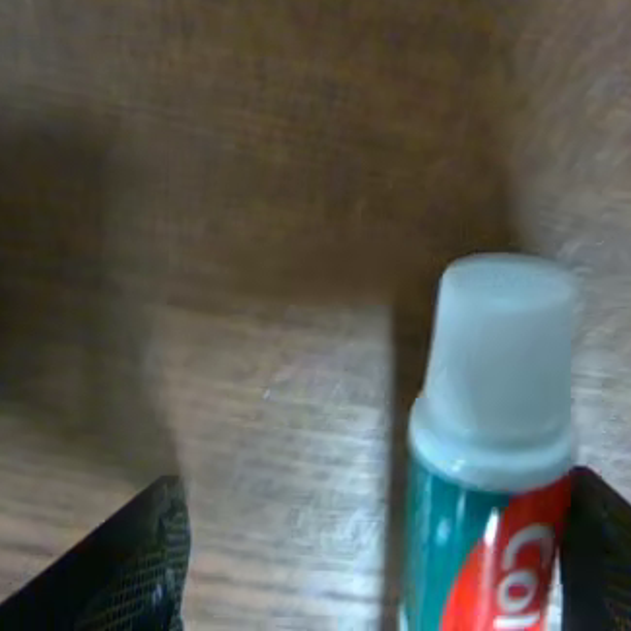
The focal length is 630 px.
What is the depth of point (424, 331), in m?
0.093
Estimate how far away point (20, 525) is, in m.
0.102
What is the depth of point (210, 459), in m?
0.099
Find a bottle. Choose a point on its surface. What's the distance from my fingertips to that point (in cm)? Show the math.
Where the fingertips would meet: pixel (346, 511), depth ≈ 9.5 cm
Bottle: pixel (490, 418), depth ≈ 7.6 cm
Forward = object depth - fingertip depth = 7.6 - 9.5 = -1.9 cm
Right of the fingertips ≈ 1.7 cm
Down from the fingertips ≈ -1.8 cm
Total distance = √(forward² + right² + down²) = √((-1.9)² + 1.7² + (-1.8)²) = 3.1 cm
